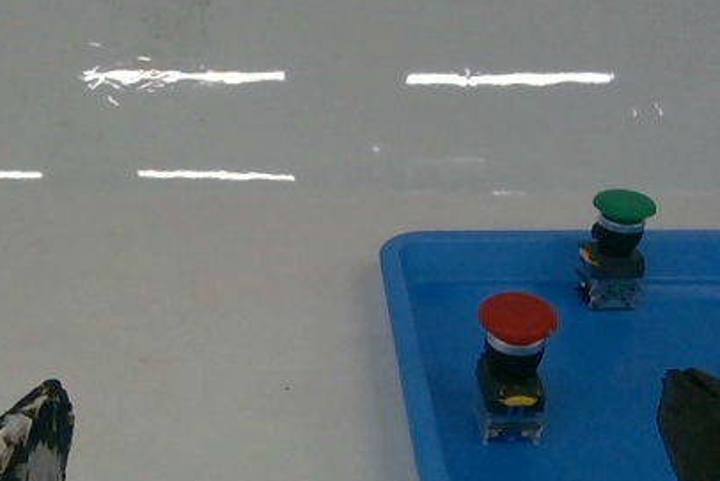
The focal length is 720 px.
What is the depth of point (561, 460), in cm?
36.4
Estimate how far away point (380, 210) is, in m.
0.627
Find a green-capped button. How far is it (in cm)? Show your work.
Location: (626, 206)
Endpoints: (594, 206), (655, 206)
Size in the image = 655 - 594 = 61 px
Actual size: about 3.9 cm
Depth = focal length * actual size / size in the image = 720 * 3.9 / 61 = 46.0 cm
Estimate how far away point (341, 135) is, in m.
0.666
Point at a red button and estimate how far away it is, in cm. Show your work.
Location: (520, 320)
Endpoints: (479, 318), (557, 318)
Size in the image = 557 - 479 = 78 px
Actual size: about 3.8 cm
Depth = focal length * actual size / size in the image = 720 * 3.8 / 78 = 35.1 cm
